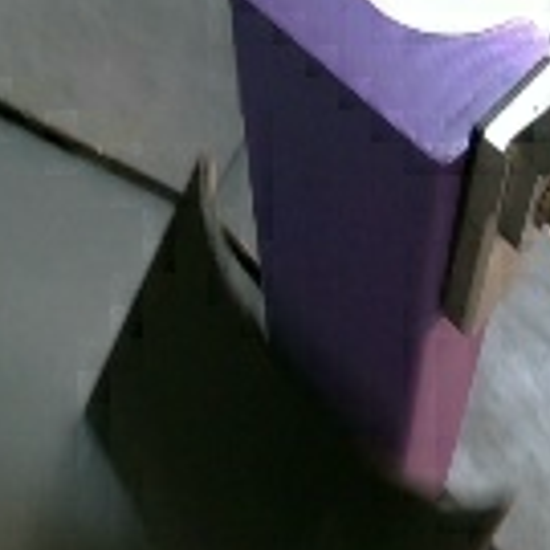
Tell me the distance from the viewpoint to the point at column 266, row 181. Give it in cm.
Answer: 14.8 centimetres
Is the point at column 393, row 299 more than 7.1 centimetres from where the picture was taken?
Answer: yes
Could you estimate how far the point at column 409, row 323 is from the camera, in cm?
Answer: 13.0 centimetres
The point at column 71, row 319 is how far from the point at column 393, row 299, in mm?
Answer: 165 millimetres
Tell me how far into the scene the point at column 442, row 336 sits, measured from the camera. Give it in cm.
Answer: 13.8 centimetres
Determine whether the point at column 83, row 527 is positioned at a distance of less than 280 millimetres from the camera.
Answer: yes
